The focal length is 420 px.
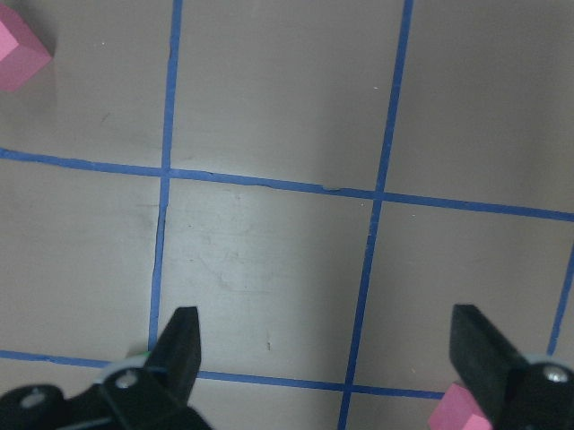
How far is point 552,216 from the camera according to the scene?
480 millimetres

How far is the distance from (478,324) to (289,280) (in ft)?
1.208

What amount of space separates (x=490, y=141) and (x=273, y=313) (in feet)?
1.026

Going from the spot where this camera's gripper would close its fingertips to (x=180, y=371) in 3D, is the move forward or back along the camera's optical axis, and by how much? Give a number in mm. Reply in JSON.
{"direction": "back", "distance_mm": 38}

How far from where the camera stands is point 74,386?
19.75 inches

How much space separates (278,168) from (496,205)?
9.88 inches

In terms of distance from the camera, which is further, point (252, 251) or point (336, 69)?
point (252, 251)

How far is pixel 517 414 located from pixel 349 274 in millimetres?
406

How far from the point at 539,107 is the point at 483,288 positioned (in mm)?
213

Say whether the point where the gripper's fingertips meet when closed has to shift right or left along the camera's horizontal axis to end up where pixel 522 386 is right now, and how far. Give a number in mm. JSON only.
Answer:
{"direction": "right", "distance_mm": 42}

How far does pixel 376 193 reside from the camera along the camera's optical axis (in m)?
0.471

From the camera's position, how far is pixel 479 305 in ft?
1.628

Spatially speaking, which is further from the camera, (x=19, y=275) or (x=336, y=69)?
(x=19, y=275)

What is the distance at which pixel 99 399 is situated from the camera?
94 millimetres

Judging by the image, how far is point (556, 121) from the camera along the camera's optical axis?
0.462 metres

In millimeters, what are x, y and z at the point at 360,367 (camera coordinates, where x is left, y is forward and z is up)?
(-80, 506, -186)

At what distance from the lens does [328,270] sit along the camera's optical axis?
0.485 meters

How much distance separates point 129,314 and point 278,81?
1.037 ft

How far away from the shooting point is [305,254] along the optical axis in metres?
0.481

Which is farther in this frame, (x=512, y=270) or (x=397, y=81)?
(x=512, y=270)

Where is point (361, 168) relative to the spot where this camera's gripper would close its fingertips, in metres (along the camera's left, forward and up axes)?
(-0.064, 0.308, 0.089)

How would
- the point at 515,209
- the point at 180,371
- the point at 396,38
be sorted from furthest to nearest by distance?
the point at 515,209 > the point at 396,38 > the point at 180,371

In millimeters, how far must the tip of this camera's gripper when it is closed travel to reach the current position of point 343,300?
341

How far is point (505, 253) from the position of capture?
0.486 m

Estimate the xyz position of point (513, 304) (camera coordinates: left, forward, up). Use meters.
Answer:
(-0.260, 0.496, -0.107)

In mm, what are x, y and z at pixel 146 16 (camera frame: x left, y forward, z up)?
(153, 435, 206)

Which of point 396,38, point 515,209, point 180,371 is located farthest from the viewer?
point 515,209
